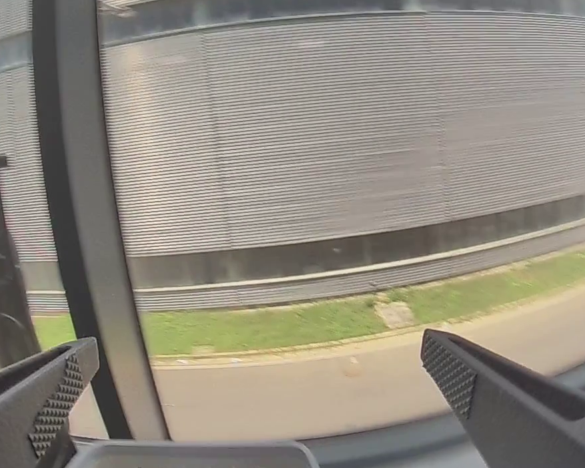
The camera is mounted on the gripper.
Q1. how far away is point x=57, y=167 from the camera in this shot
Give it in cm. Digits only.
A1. 51.5

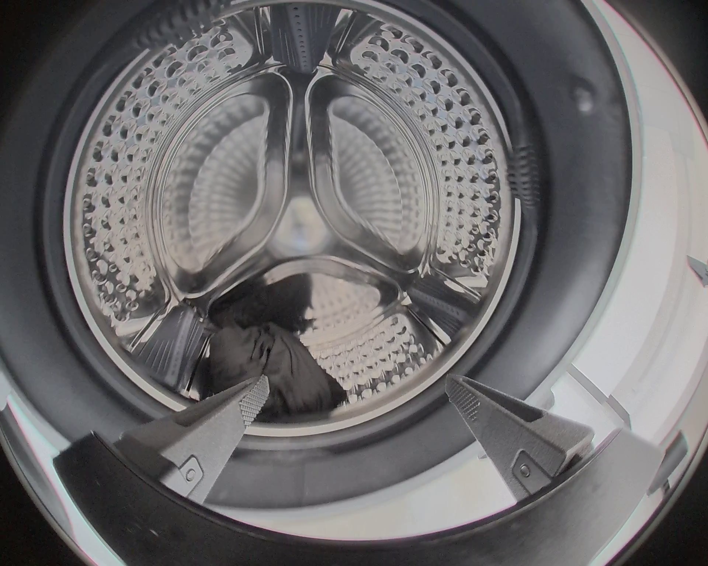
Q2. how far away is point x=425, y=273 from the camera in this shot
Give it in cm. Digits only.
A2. 32.8

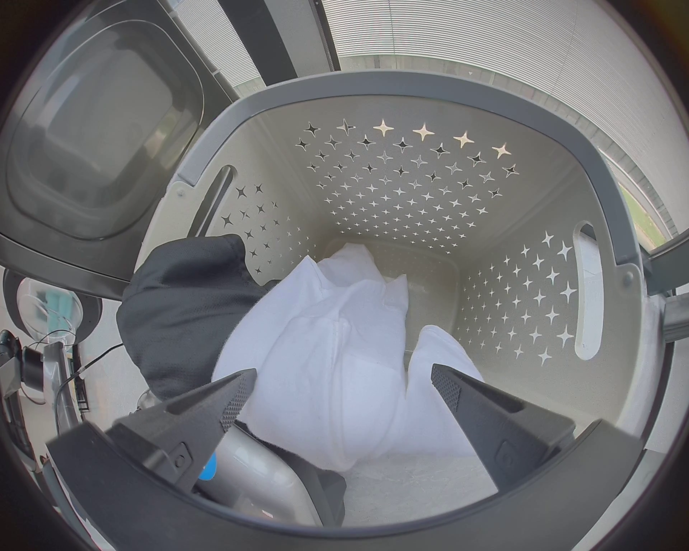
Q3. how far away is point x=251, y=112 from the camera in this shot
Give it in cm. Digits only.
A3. 15.8

